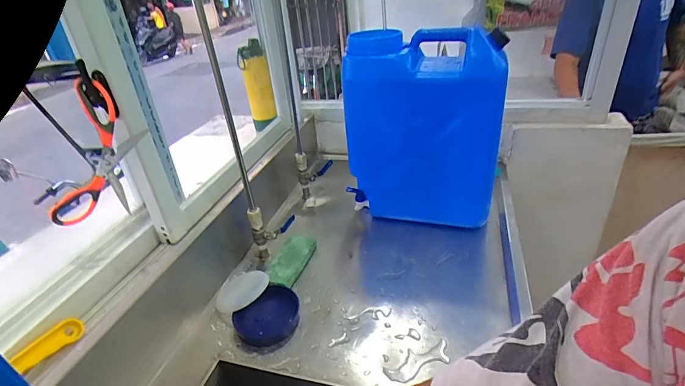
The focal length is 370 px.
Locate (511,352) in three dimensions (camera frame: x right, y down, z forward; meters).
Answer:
(0.114, 0.107, 0.252)

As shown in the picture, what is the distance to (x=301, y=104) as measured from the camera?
1.233 m

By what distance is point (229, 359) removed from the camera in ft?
2.094

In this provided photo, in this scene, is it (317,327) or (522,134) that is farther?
(522,134)

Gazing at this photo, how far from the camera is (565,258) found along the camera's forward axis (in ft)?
3.902

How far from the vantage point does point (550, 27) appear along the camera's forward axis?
1591 mm

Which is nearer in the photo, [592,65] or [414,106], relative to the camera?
[414,106]

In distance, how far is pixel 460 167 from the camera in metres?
0.992

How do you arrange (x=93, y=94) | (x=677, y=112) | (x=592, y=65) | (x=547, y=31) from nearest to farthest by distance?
(x=93, y=94) → (x=592, y=65) → (x=547, y=31) → (x=677, y=112)

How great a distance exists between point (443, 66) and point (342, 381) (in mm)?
592

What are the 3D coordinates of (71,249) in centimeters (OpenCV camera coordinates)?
(-52.1, 10.8, 71.9)

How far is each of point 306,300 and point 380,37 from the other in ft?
1.736

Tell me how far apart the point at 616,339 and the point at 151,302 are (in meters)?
0.759

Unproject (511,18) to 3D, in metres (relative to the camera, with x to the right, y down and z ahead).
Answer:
(0.738, -0.762, 1.631)

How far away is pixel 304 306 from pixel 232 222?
23.3 cm

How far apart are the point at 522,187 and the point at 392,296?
0.582 metres

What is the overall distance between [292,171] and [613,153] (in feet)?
2.980

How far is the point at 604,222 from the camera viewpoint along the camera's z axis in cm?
115.5

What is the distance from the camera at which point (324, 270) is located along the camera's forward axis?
0.810 m

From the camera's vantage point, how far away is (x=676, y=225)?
0.202 meters

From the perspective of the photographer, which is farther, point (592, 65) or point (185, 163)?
point (185, 163)

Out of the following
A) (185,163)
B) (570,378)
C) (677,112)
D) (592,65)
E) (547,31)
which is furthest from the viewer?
(677,112)

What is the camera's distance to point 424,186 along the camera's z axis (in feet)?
3.457
